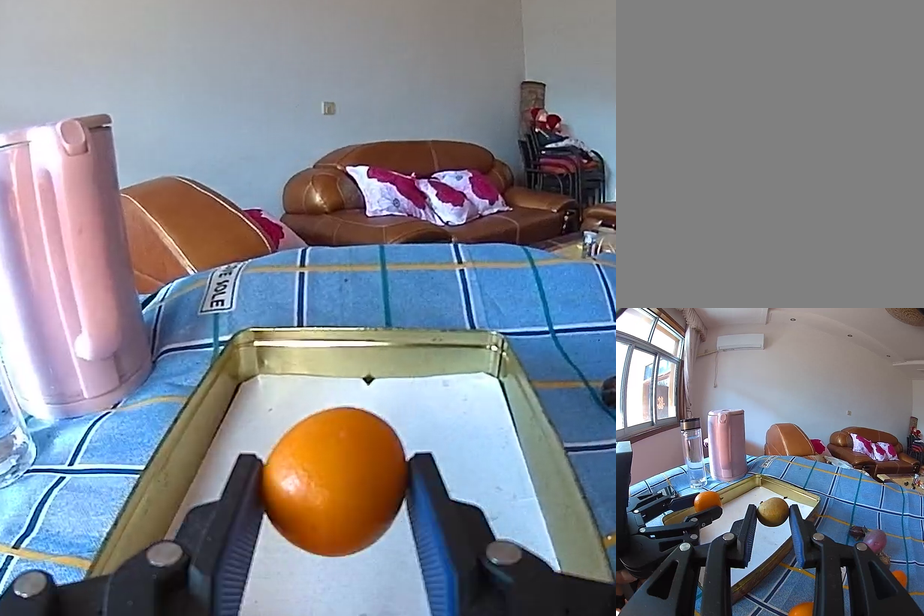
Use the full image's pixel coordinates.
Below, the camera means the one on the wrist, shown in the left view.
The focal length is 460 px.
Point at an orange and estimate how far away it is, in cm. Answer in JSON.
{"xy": [334, 480], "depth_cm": 10.1}
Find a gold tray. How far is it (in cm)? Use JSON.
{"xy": [182, 430], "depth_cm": 24.0}
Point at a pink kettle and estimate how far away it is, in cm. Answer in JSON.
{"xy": [58, 272], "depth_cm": 27.6}
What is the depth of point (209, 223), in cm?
123.6
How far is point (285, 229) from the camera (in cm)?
207.2
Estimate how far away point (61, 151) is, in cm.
21.3
